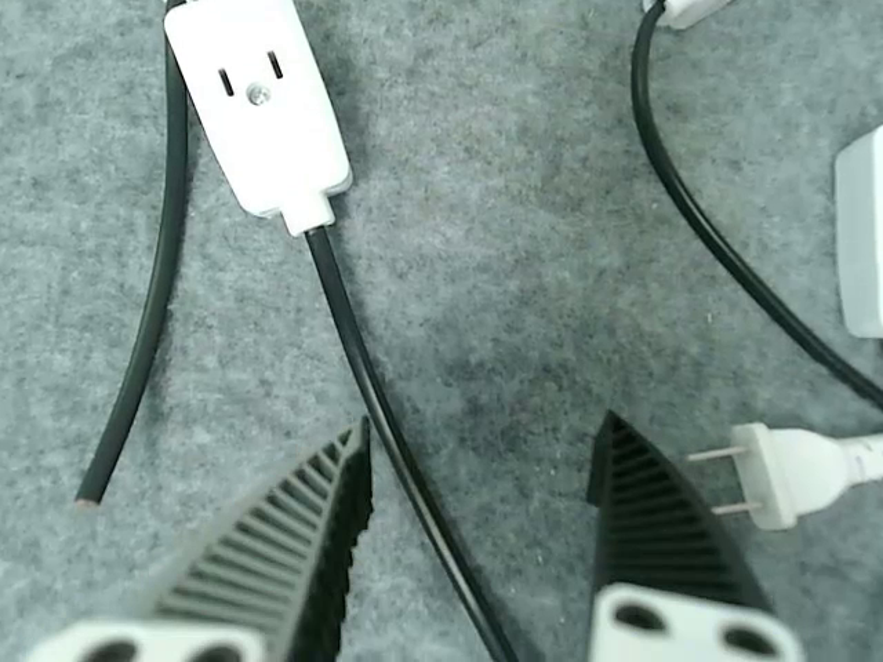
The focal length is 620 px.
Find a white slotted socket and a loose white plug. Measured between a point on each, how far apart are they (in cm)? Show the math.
White slotted socket: pixel (264, 112), depth ≈ 14.5 cm
Loose white plug: pixel (787, 476), depth ≈ 14.2 cm
Gap across the image ≈ 14.6 cm
Depth gap = 14.5 − 14.2 = 0.3 cm
Straight-line distance = √(gap across the image² + depth gap²) = √(14.6² + 0.3²) = 14.6 cm
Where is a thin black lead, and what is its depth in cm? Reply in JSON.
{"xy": [360, 374], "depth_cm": 15.3}
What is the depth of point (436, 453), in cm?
15.5
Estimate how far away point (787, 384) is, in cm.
15.7
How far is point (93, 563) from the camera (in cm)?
15.3
